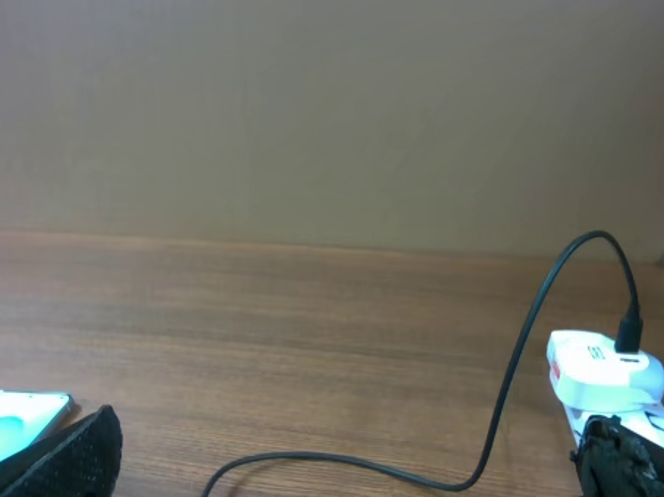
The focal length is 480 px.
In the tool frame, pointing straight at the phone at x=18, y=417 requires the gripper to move down.
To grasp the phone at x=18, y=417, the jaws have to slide left.
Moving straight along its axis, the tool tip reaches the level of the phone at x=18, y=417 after 19.4 centimeters.
